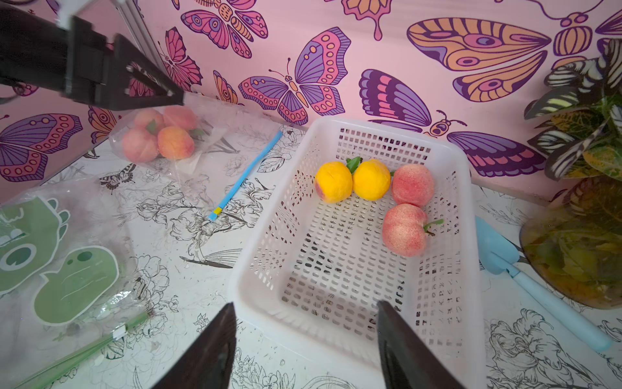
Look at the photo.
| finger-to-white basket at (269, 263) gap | 23 centimetres |
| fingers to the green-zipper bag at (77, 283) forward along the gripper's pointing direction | 18 centimetres |
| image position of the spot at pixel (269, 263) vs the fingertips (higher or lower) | higher |
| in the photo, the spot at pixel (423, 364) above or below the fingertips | below |
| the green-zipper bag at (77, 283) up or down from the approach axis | down |
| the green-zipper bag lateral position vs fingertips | 36 centimetres left |
